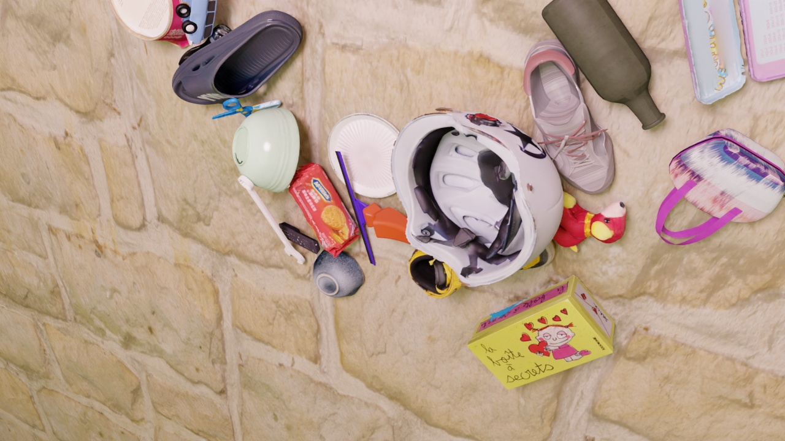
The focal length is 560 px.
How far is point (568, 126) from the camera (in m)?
0.731
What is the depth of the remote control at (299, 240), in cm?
108.6
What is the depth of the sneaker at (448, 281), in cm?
92.1
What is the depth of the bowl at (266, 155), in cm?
97.2
